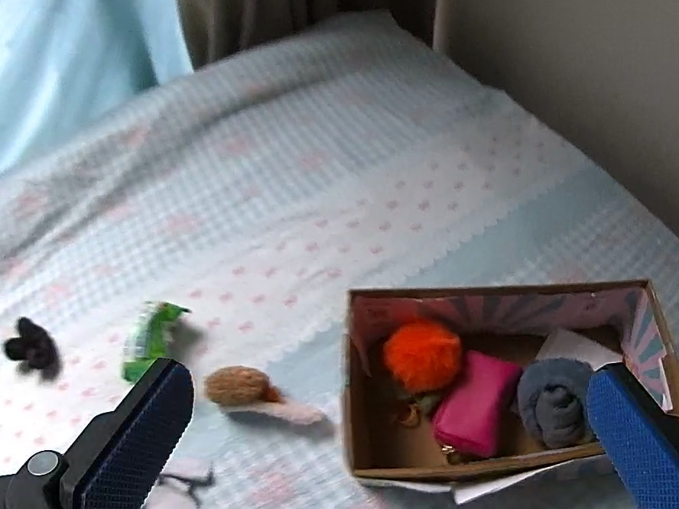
<question>Which is horizontally closer to the image's left edge, the brown knitted toy or the orange fluffy pompom?
(1) the brown knitted toy
(2) the orange fluffy pompom</question>
<answer>1</answer>
<question>Suppose this picture is shown in a mirrored, selfie-style preview. Does the orange fluffy pompom appear on the right or left side of the brown knitted toy?
(1) right
(2) left</question>
<answer>2</answer>
<question>Were the open cardboard box at (x=545, y=461) exchanged with an item placed at the very middle of the picture, in which direction, left or right, would the open cardboard box at (x=545, y=461) be carried?
(1) right
(2) left</question>
<answer>2</answer>
